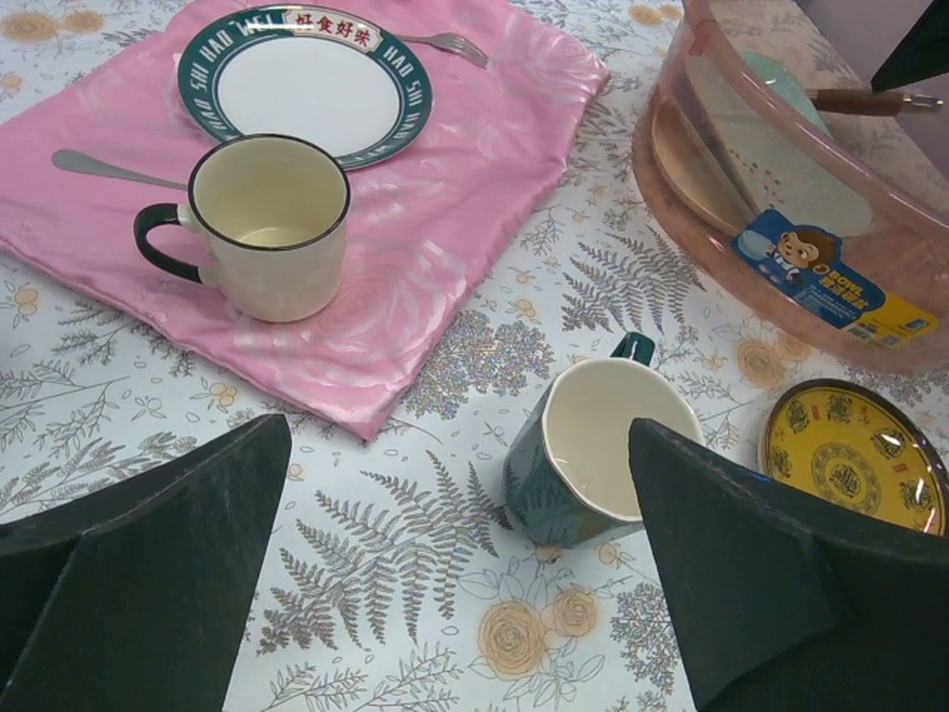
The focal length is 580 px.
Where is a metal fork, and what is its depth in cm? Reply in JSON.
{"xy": [452, 43], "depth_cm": 55.2}
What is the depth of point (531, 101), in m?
0.522
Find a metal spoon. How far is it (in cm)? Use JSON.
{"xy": [67, 159], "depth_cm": 41.1}
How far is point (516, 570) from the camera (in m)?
0.345
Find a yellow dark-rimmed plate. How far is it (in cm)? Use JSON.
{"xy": [838, 444], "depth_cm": 42.2}
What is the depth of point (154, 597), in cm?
8.6
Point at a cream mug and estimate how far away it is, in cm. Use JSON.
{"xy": [269, 193], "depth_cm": 37.4}
